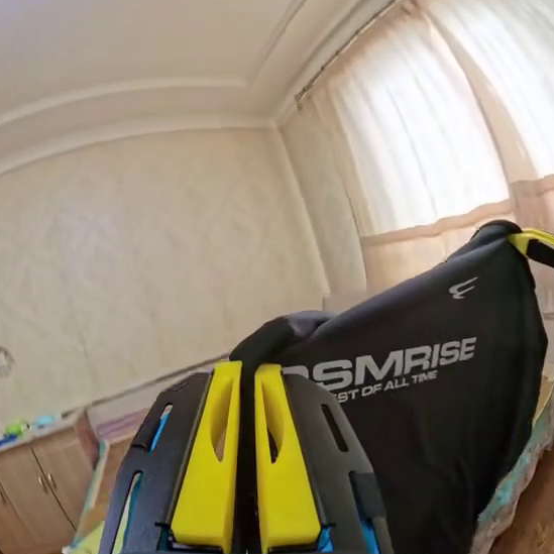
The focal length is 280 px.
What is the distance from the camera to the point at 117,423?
1678mm

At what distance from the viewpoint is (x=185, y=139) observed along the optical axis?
247.3 cm

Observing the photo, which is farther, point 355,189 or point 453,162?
point 355,189

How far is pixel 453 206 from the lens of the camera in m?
1.647

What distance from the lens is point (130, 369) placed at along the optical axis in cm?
186.5

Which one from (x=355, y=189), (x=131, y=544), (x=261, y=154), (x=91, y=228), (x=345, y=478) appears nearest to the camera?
(x=131, y=544)

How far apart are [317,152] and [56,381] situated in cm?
289.4

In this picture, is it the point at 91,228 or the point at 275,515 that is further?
the point at 91,228

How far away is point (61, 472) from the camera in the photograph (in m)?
1.135

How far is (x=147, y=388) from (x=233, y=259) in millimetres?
1256

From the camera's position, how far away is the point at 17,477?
39.02 inches

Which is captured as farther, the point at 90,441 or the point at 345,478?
the point at 90,441

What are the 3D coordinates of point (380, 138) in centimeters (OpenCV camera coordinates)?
(75.8, -106.3, 200.6)

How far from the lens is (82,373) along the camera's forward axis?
170.0 cm

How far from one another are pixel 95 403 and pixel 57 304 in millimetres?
800

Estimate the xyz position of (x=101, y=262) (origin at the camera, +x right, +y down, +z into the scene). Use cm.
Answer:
(-131.0, -17.9, 194.4)

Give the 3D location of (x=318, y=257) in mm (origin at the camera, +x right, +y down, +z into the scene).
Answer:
(405, -197, 2846)

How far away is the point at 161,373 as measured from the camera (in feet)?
6.431

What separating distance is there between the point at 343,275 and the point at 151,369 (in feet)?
6.034

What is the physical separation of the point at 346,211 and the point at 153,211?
158.4 centimetres

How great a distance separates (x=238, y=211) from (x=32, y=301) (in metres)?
1.837

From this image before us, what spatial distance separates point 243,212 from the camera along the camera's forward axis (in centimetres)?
257.9

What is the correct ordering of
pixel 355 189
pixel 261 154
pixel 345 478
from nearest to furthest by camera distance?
pixel 345 478 < pixel 355 189 < pixel 261 154
